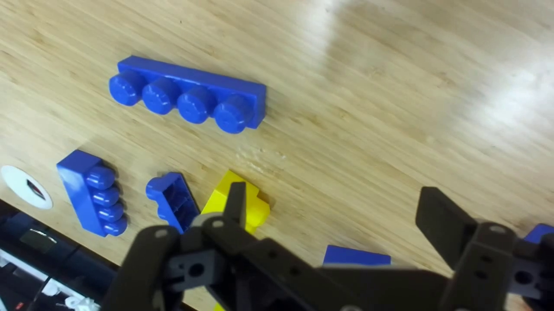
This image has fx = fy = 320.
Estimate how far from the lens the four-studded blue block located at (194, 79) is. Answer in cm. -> 25.4 cm
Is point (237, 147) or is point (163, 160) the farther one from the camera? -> Point (163, 160)
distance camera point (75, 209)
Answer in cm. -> 42.6 cm
